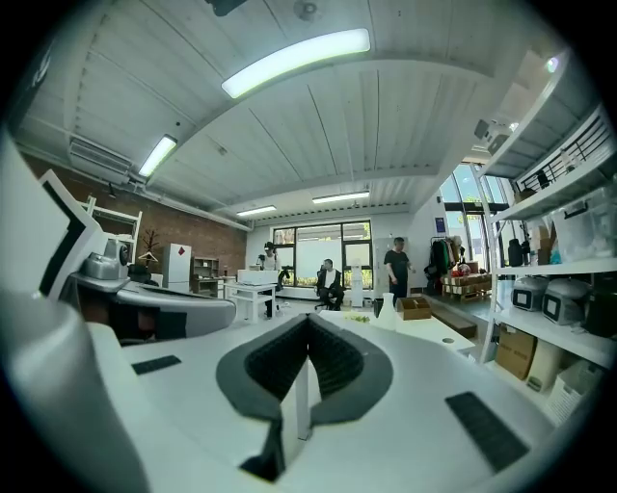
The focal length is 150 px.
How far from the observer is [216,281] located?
12.307 feet

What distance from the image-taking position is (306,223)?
4.849 metres

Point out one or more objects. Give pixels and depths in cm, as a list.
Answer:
- vase (386, 311): 65.7 cm

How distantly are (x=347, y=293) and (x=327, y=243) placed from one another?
1703 mm

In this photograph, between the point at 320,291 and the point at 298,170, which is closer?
the point at 298,170

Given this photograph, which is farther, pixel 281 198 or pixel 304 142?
pixel 281 198

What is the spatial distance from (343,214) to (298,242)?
1.825 m

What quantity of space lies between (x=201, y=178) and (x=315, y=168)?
2.373 metres

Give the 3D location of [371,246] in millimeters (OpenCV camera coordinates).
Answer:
(1940, 81, 4157)

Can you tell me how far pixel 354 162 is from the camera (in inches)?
88.10

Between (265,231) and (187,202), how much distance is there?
106.58 inches

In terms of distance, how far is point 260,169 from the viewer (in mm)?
2451

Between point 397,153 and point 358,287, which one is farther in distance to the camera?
point 358,287

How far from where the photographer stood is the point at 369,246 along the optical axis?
13.741 feet

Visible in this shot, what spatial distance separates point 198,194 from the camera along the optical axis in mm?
3042

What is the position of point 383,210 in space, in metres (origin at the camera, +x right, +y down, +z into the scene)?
(2.220, -0.993, 3.904)

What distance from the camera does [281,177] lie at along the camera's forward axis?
8.955 ft

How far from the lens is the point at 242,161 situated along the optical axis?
2.175 metres
